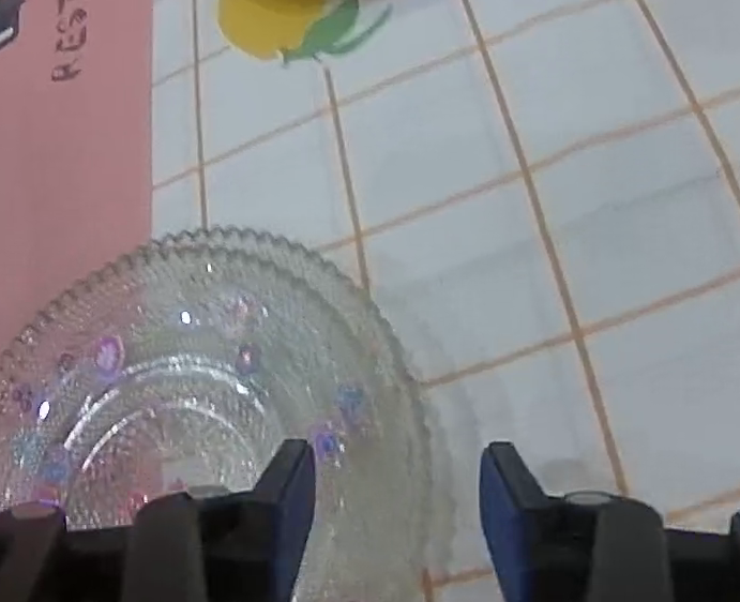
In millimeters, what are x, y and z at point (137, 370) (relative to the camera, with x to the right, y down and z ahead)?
(-63, 19, 212)

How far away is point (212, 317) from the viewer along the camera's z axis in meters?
0.210

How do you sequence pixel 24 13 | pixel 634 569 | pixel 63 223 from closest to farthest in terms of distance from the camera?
pixel 634 569 < pixel 63 223 < pixel 24 13

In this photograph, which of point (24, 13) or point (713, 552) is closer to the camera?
point (713, 552)

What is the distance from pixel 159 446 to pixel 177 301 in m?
0.040

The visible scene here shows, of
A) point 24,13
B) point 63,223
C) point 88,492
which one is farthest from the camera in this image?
point 24,13

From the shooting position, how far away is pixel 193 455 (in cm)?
19.8

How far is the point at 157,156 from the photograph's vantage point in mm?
264

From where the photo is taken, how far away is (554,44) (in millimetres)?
215

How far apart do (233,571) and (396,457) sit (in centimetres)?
8.8

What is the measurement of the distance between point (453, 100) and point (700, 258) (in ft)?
0.278

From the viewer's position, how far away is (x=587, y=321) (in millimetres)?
183

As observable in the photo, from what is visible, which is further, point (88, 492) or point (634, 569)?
point (88, 492)

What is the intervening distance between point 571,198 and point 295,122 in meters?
0.092

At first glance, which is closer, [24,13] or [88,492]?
[88,492]

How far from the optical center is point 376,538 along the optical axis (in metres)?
0.178

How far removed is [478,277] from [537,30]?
0.256ft

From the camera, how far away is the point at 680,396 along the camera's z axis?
16.7cm

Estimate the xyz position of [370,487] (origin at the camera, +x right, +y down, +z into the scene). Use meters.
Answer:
(0.000, 0.043, 0.181)

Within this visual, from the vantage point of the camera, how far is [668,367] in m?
0.171

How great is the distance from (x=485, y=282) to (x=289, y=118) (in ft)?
0.291

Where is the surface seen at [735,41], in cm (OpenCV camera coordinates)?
(9.8, -6.9, 19.2)

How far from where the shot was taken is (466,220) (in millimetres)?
206
